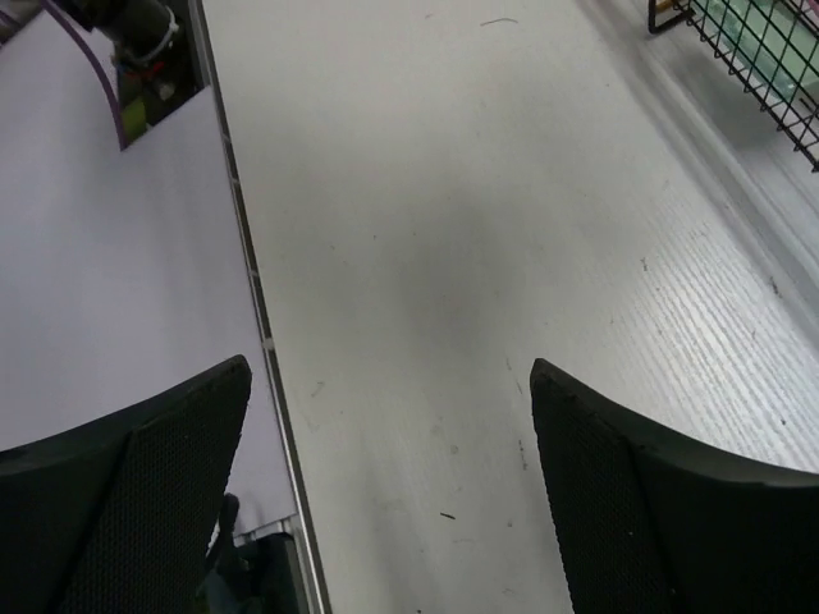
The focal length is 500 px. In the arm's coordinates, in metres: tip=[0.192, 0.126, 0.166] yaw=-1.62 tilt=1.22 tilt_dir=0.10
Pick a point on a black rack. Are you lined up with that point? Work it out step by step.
Black rack: at (765, 39)
Spot straight below the gripper: (502, 419)
Offset right in the image ≈ 0.162 m
Offset up in the image ≈ 0.206 m
Image right, in the arm's axes = (cos(yaw), sin(yaw)) = (cos(-1.62), sin(-1.62)) = (-0.049, -0.999)
Image up, in the arm's axes = (-sin(yaw), cos(yaw)) = (0.999, -0.049)
Move = offset right · image right + offset up · image up = 0.162 · (-0.049, -0.999) + 0.206 · (0.999, -0.049) = (0.198, -0.172) m
New position = tip + move = (0.192, 0.126) + (0.198, -0.172) = (0.390, -0.046) m
Length of the move = √(0.198² + (-0.172)²) = 0.262 m
Lined up (within 0.02 m)? 0.262 ≥ 0.02, so no
